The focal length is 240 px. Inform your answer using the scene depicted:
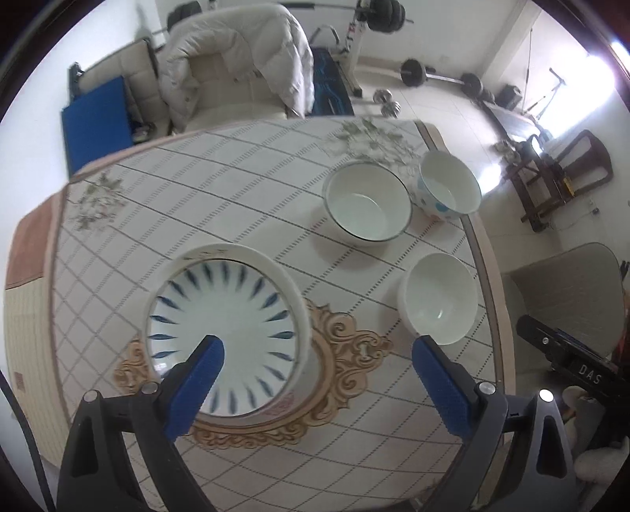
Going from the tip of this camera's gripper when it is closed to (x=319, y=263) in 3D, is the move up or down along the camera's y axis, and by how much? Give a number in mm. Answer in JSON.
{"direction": "up", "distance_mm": 41}

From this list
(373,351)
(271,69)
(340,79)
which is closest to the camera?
(373,351)

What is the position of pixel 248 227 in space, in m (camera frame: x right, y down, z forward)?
(-0.091, -0.054, 0.312)

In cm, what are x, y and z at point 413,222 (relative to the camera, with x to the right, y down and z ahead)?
(14.5, -6.8, 33.7)

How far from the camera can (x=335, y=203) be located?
1.080ft

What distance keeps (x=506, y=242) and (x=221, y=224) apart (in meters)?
1.617

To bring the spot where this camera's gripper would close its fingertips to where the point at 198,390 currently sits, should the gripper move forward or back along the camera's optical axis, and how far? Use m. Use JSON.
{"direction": "back", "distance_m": 0.048}

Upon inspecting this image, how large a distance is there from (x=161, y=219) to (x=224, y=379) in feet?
0.804

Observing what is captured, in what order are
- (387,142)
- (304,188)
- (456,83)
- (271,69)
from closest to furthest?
(304,188) → (387,142) → (271,69) → (456,83)

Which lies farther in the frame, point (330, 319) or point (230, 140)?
point (230, 140)

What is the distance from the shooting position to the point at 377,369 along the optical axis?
0.916ft

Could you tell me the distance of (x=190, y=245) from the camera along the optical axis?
0.298 metres

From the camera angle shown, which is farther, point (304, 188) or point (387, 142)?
point (387, 142)

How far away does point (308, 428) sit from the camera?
0.828ft

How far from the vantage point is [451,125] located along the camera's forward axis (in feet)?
4.680

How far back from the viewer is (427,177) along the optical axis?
0.350 meters

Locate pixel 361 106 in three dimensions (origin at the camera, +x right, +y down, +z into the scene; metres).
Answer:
(0.302, -1.089, 1.346)

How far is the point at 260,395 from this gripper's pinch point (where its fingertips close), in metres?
0.154

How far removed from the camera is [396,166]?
0.363 meters

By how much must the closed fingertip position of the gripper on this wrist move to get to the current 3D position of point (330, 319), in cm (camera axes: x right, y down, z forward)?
(1.8, 2.8, 16.1)

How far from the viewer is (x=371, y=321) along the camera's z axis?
295 mm

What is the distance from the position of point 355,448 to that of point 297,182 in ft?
1.240

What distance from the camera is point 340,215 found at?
327mm

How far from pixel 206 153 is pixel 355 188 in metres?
0.249

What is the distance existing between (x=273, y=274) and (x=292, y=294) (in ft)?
0.098

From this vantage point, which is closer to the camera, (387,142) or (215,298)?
(215,298)

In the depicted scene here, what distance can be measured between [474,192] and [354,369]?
31.4cm
